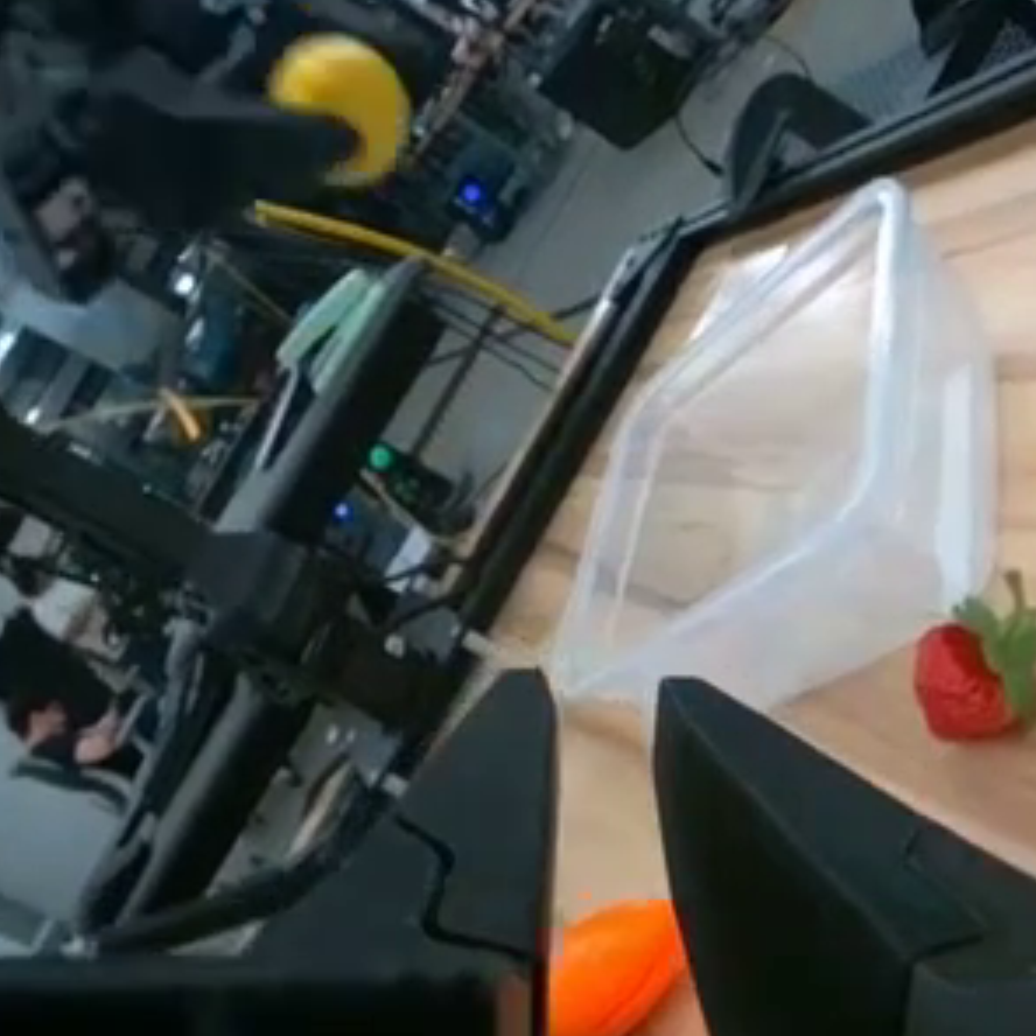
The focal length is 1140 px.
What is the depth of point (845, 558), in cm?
31.5
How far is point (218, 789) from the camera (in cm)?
107.1
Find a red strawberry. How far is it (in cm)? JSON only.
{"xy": [981, 649], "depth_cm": 30.7}
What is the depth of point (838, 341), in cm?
45.3
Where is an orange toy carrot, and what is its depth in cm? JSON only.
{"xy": [614, 971], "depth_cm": 37.5}
